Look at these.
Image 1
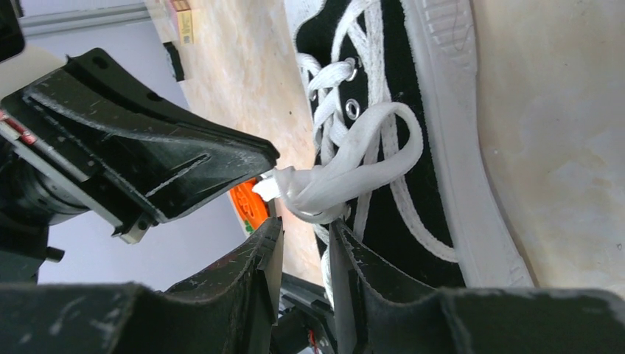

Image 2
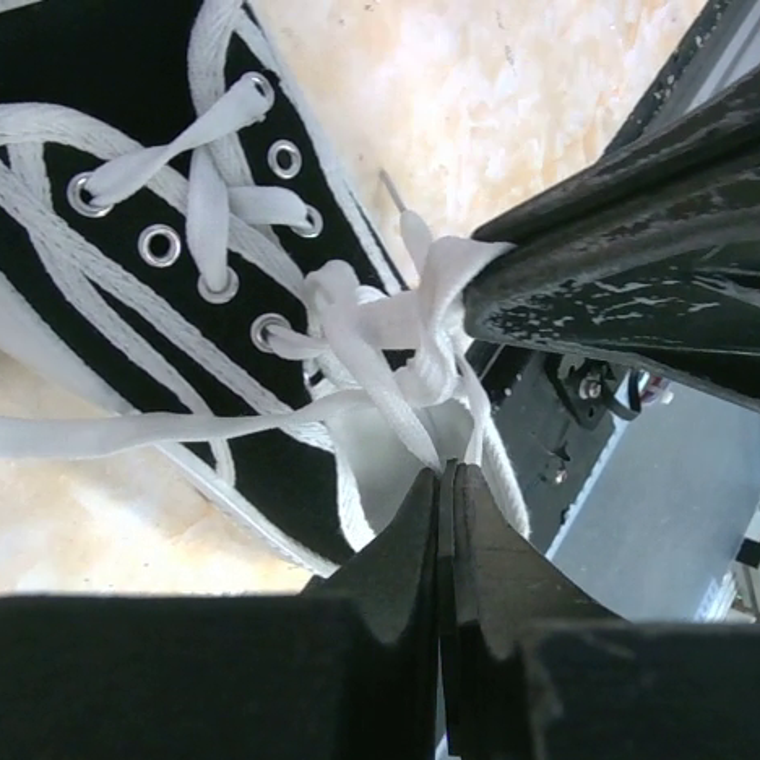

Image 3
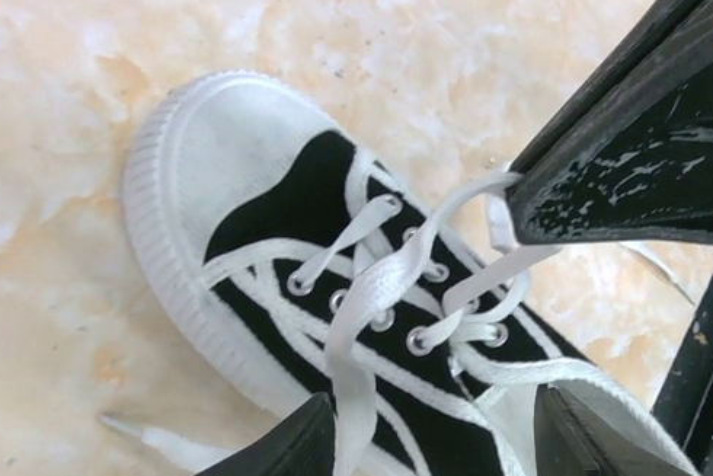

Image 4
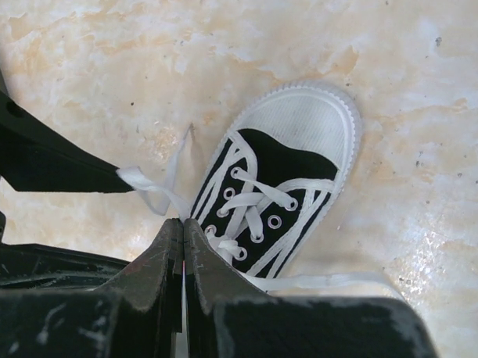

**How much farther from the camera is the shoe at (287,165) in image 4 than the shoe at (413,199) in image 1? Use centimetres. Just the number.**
10

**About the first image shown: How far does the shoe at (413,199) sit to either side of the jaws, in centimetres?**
4 right

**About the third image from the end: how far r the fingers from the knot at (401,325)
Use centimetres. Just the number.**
4

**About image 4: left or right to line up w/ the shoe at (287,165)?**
right

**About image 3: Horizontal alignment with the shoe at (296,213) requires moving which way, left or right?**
left

